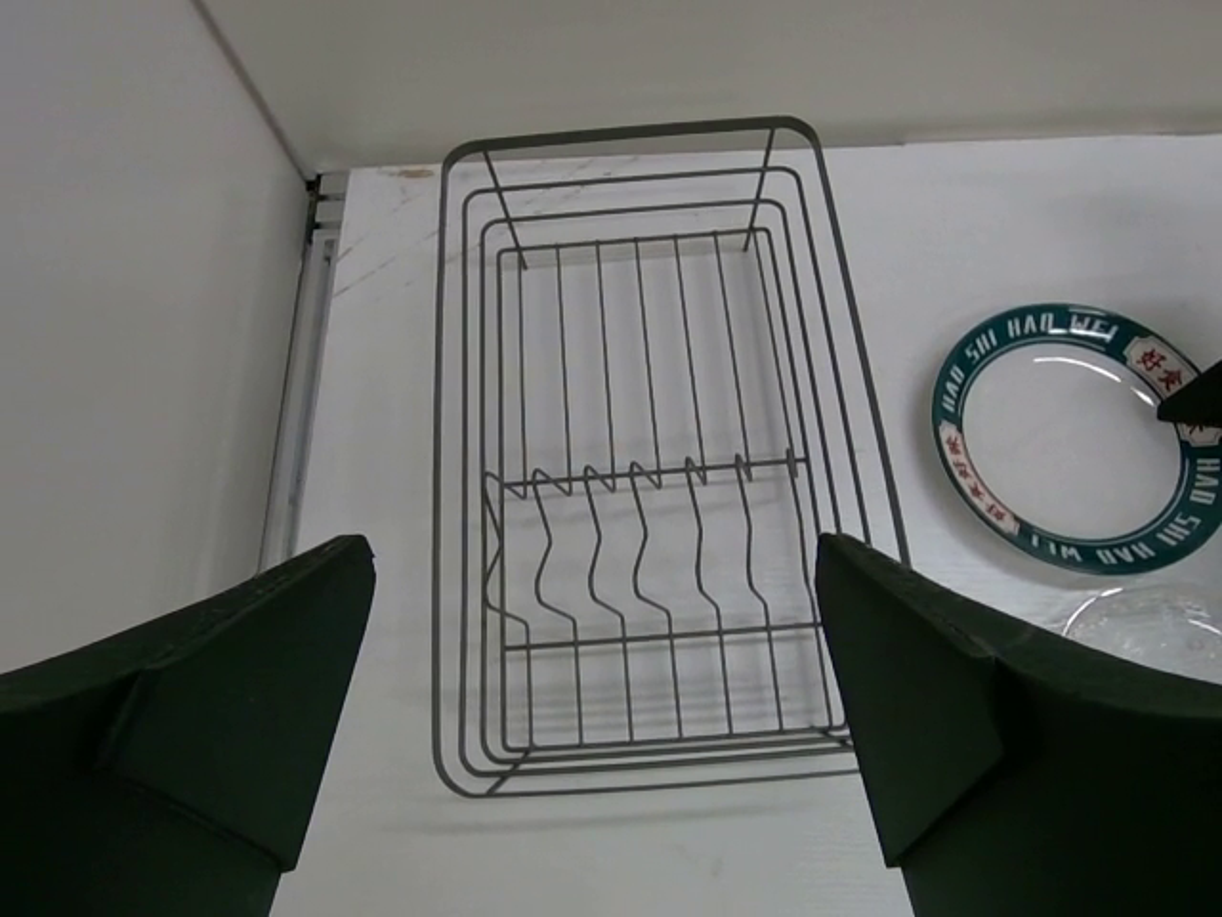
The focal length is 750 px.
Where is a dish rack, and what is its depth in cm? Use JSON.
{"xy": [655, 405], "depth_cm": 53.9}
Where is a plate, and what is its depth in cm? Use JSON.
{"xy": [1058, 453], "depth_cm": 51.7}
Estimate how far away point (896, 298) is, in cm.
56.4
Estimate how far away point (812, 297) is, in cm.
56.7
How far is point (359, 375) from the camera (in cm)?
55.9
